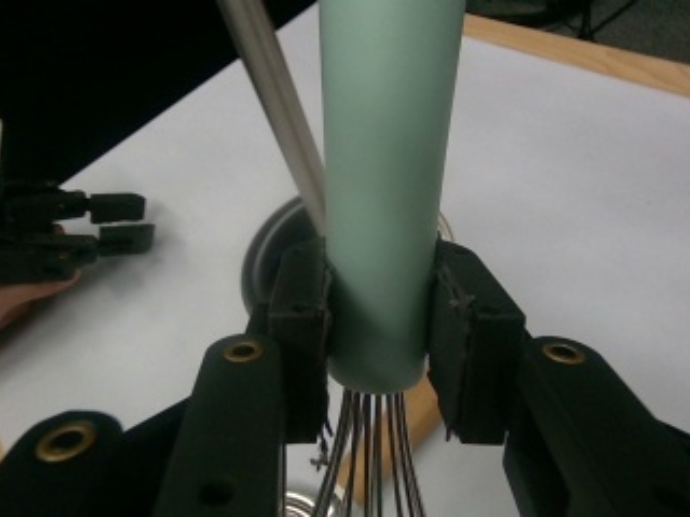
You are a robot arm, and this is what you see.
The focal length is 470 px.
The estimated depth of the spot at pixel (x=106, y=319) from the camera is 339 millimetres.
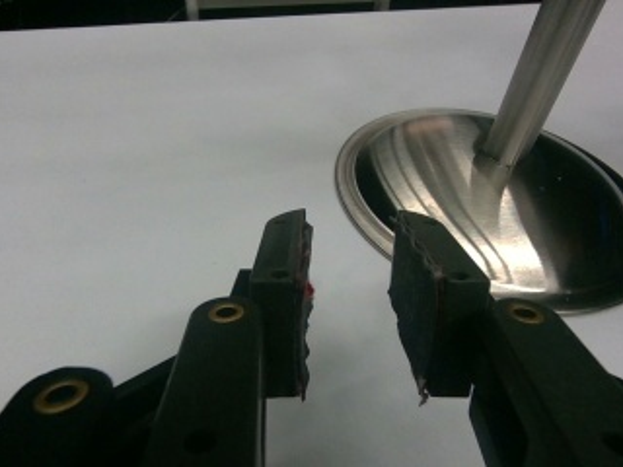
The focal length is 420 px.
The estimated depth of the spot at pixel (x=559, y=26) from the camera is 147 millimetres.
